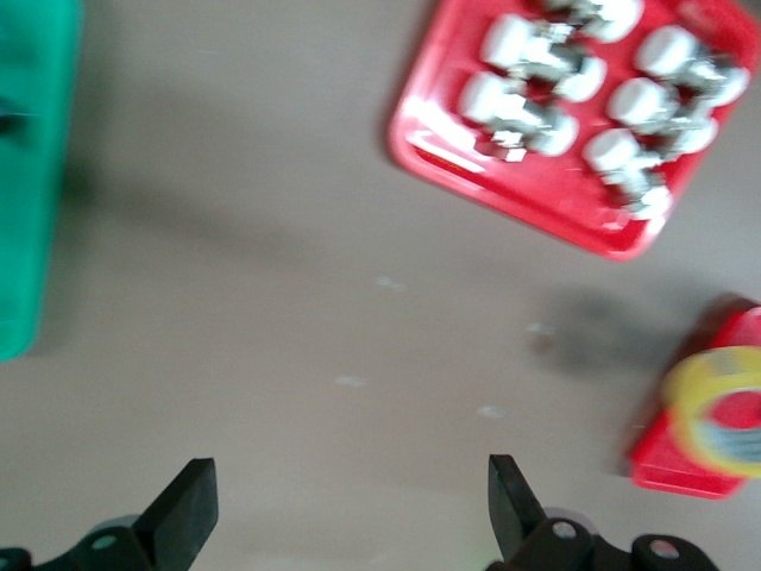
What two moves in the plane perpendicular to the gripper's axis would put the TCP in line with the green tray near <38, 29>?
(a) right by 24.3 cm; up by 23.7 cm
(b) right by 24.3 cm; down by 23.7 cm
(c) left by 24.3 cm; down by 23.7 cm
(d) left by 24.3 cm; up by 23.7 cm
d
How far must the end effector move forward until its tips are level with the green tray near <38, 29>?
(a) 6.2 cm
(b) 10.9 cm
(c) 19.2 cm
c
